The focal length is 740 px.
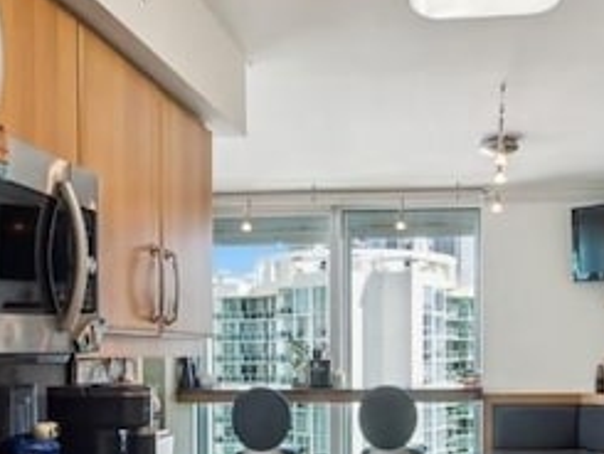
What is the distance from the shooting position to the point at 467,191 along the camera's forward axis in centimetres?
499

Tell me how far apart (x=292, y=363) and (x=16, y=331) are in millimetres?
3680

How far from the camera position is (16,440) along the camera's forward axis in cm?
182

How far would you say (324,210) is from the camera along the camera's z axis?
17.2ft

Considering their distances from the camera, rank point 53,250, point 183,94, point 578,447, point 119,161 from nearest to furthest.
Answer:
1. point 53,250
2. point 119,161
3. point 183,94
4. point 578,447

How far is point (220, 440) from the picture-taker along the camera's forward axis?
5259 millimetres

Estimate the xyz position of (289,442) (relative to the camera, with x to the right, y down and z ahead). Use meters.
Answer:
(-0.08, 1.48, 5.00)

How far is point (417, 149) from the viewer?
13.5 feet

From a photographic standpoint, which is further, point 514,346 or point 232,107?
point 514,346

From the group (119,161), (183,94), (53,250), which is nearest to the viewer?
(53,250)

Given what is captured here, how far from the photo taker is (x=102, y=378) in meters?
2.73

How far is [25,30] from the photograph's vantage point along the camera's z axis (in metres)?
1.76

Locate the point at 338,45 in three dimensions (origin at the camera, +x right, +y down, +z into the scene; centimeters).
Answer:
(15, -63, 279)

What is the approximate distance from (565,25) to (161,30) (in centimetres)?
129

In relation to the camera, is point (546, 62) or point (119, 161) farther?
point (546, 62)

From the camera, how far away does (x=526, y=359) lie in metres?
4.75

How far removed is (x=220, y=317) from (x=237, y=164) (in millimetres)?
1315

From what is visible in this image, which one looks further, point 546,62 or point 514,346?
point 514,346

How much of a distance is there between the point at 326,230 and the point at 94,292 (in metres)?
3.55

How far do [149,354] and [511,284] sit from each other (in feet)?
10.3

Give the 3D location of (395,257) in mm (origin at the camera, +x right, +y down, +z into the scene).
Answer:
(662, 223, 5134)

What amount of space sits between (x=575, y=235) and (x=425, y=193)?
105 cm

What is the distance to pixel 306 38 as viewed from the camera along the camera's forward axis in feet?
9.01
